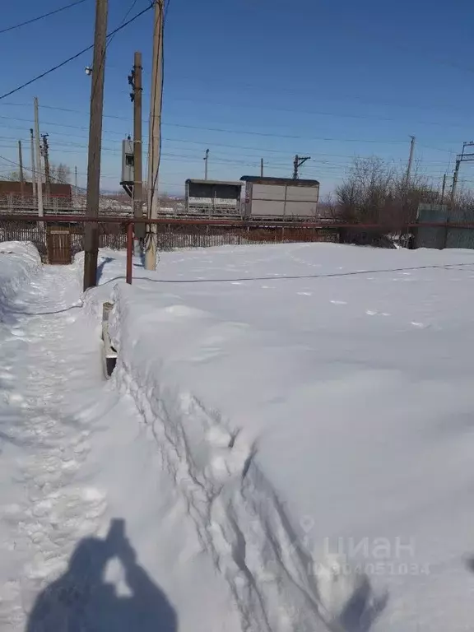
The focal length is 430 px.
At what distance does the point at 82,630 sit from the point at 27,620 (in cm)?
27

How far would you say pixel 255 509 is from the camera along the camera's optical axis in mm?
2111

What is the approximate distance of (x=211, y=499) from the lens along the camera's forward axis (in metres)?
2.50

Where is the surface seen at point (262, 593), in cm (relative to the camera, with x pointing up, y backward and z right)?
(-120, -188, 11)

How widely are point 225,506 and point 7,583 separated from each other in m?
1.20

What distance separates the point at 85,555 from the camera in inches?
97.2

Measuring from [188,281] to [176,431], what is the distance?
714 cm

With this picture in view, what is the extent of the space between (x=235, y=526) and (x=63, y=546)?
1.09m

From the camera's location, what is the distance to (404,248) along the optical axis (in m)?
20.3

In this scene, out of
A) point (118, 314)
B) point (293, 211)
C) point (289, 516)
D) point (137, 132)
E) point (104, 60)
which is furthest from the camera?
point (293, 211)

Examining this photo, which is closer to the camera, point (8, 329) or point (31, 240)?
point (8, 329)

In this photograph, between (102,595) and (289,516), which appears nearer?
(289,516)

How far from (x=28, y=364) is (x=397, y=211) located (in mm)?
21598

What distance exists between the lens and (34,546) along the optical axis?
252 centimetres

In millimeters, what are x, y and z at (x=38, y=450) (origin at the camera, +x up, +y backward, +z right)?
(-1075, -3473, -1588)

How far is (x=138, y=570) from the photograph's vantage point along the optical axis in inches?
94.0

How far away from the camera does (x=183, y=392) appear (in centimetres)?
332

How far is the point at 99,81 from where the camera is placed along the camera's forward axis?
32.4 feet

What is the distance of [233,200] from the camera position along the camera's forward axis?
4172 centimetres

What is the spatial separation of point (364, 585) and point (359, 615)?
0.10 meters

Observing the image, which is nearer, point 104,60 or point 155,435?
point 155,435

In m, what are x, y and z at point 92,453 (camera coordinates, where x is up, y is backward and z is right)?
(-1.10, -3.50, -1.16)

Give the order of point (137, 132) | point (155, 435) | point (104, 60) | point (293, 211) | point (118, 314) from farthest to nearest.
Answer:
point (293, 211) > point (137, 132) > point (104, 60) > point (118, 314) > point (155, 435)
